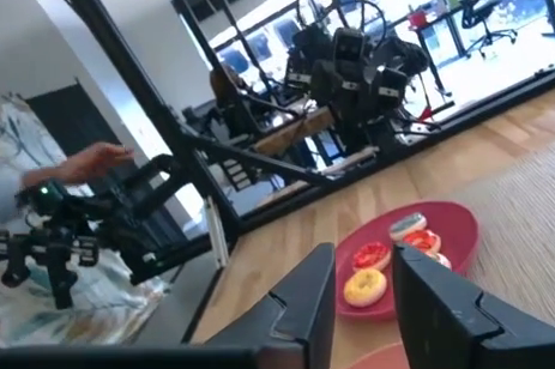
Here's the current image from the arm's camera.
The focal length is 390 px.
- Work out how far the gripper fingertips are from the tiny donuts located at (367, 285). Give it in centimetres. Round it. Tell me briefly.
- 32 cm in a straight line.
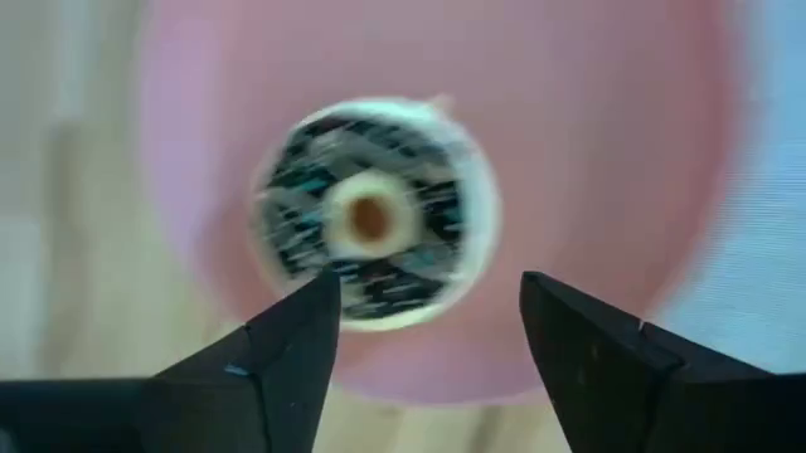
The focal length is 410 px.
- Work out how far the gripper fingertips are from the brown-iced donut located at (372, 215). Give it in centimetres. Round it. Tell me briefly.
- 5 cm in a straight line.
